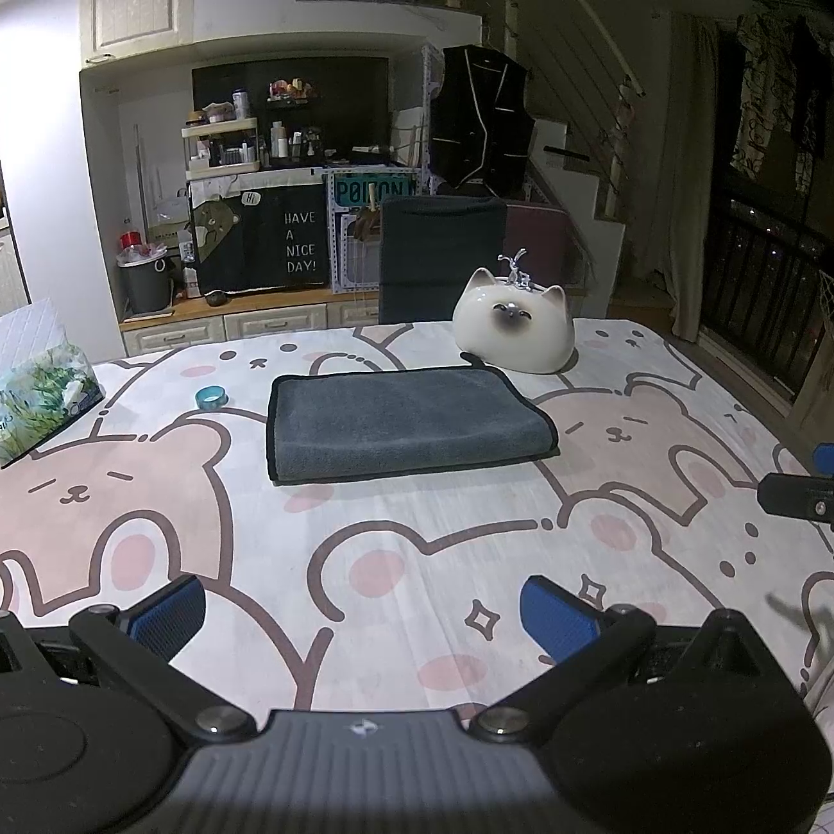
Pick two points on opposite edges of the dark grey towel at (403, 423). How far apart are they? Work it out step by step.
Actual size ≈ 29.5 cm
Opposite edges: (267, 431), (547, 415)
Size in pixels = √((547 − 267)² + (431 − 415)²) = 280 px
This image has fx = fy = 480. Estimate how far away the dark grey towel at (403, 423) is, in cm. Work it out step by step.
Distance = focal length × actual size ÷ size in pixels = 480 × 29.5 ÷ 280 = 50.6 cm
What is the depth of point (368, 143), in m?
1.978
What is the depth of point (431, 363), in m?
0.623
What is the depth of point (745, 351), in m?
2.150
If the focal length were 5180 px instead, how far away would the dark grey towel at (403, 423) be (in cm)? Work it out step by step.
Distance = focal length × actual size ÷ size in pixels = 5180 × 29.5 ÷ 280 = 545.8 cm
